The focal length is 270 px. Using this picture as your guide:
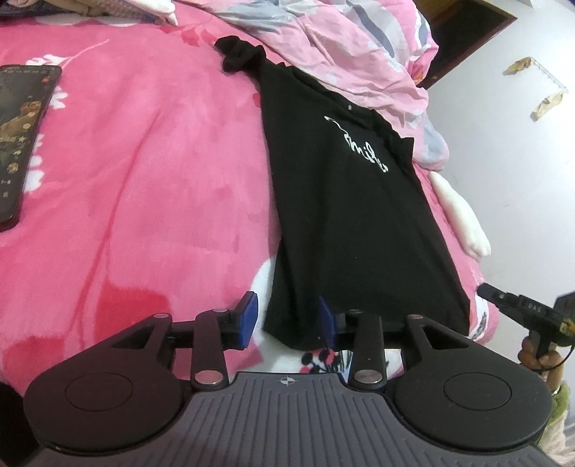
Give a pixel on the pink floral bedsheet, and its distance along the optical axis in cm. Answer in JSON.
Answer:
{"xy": [144, 162], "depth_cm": 16.6}

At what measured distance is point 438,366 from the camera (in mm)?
61

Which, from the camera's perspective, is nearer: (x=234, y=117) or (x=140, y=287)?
(x=140, y=287)

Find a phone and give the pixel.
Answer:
[25, 137]

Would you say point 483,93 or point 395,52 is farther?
point 483,93

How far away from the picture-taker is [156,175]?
168mm

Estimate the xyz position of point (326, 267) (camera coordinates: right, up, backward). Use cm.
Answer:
(3.2, -2.6, -22.7)

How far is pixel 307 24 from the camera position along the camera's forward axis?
0.531 meters

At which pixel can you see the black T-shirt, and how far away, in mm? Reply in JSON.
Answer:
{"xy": [345, 216], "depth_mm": 299}

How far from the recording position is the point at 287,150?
29.2 cm

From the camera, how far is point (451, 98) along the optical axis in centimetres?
166.8

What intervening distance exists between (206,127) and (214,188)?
0.074 meters

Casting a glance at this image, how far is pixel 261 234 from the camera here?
0.692 ft

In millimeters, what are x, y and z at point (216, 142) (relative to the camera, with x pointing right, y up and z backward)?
(-66, 86, -228)

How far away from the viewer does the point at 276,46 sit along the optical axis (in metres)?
0.493

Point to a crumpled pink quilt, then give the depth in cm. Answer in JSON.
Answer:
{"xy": [341, 47], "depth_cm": 57.3}

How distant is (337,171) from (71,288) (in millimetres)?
317

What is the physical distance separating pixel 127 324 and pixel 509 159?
77.86 inches

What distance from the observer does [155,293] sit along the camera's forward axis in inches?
5.28

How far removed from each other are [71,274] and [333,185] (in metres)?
0.278

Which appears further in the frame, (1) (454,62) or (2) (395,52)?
(1) (454,62)
